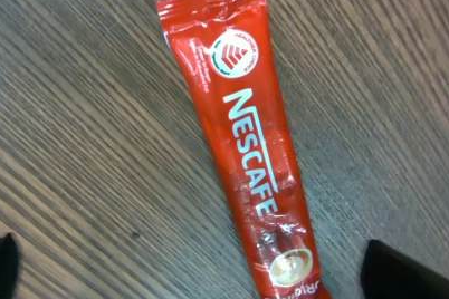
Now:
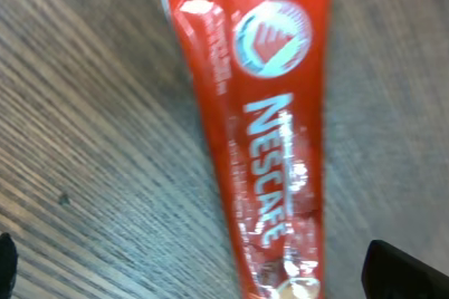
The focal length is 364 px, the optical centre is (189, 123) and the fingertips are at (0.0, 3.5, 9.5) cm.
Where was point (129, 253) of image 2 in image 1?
[186, 284]
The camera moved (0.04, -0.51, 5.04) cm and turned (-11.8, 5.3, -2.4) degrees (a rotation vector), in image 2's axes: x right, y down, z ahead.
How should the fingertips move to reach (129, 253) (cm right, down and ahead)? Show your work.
Match in image 1: (186, 284)
Lens distortion: small
With the camera's turn undone = (186, 284) rotated by (11.8, -5.3, 2.4) degrees = (149, 200)
Shift in y = 200 - 253 = -53 px
Pixels from centre = 200 - 123 = 77 px
Depth = (focal length · move down - pixels from centre · move ahead) / shift = (364 · (-0.51) - 77 · 5.04) / (-53) = (-185.64 - 388.08) / (-53) = -573.72 / (-53) = 10.8 cm
Right of the camera = (x - centre x) · depth / focal length = (129 - 189) · 10.8 / 364 = -1.8 cm
Down from the camera = (y - centre y) · depth / focal length = (253 - 123) · 10.8 / 364 = 3.9 cm
Offset = (right, down, depth) - fingertips = (-1.8, 3.9, 10.8) - (0.0, 3.5, 9.5) = (-1.8, 0.4, 1.3) cm
Is that point where the fingertips would close? maybe
